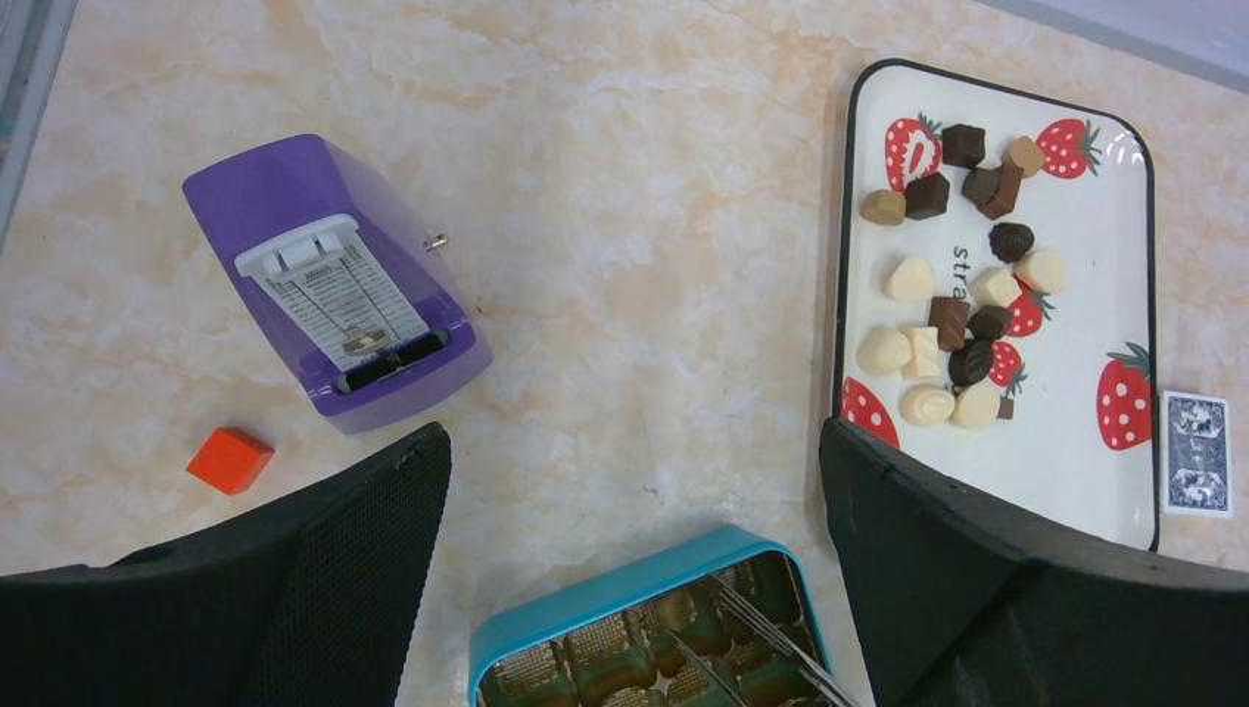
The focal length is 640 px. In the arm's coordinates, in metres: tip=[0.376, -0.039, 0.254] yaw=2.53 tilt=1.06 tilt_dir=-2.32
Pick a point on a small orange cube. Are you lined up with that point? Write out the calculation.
Small orange cube: at (230, 461)
Spot straight below the gripper: (538, 452)
Offset right in the image ≈ -0.155 m
Offset up in the image ≈ -0.007 m
Image right, in the arm's axes = (cos(yaw), sin(yaw)) = (cos(2.53), sin(2.53)) = (-0.819, 0.574)
Image up, in the arm's axes = (-sin(yaw), cos(yaw)) = (-0.574, -0.819)
Move = offset right × image right + offset up × image up = -0.155 × (-0.819, 0.574) + (-0.007) × (-0.574, -0.819) = (0.131, -0.083) m
New position = tip + move = (0.376, -0.039) + (0.131, -0.083) = (0.507, -0.122) m
Distance to move = √(0.131² + (-0.083)²) = 0.155 m
Lined up (within 0.02 m)? 0.155 ≥ 0.02, so no
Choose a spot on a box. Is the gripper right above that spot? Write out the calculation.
Box: at (619, 597)
Spot straight below the gripper: (538, 452)
Offset right in the image ≈ 0.039 m
Offset up in the image ≈ -0.074 m
Image right, in the arm's axes = (cos(yaw), sin(yaw)) = (cos(2.53), sin(2.53)) = (-0.819, 0.574)
Image up, in the arm's axes = (-sin(yaw), cos(yaw)) = (-0.574, -0.819)
Move = offset right × image right + offset up × image up = 0.039 × (-0.819, 0.574) + (-0.074) × (-0.574, -0.819) = (0.011, 0.083) m
New position = tip + move = (0.376, -0.039) + (0.011, 0.083) = (0.387, 0.044) m
Distance to move = √(0.011² + 0.083²) = 0.084 m
Lined up (within 0.02 m)? 0.084 ≥ 0.02, so no
